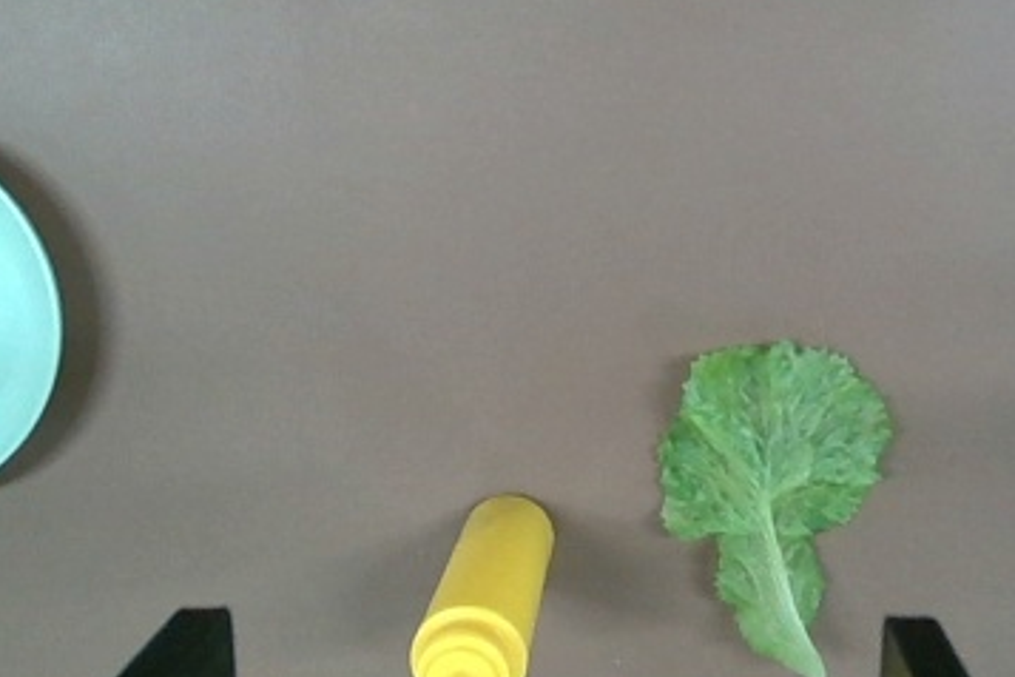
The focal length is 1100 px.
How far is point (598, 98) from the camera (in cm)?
54.6
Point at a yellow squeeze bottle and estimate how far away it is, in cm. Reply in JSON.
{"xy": [473, 647], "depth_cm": 43.1}
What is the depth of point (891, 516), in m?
0.576
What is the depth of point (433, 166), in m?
0.552
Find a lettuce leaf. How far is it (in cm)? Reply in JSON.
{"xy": [777, 442], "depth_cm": 55.1}
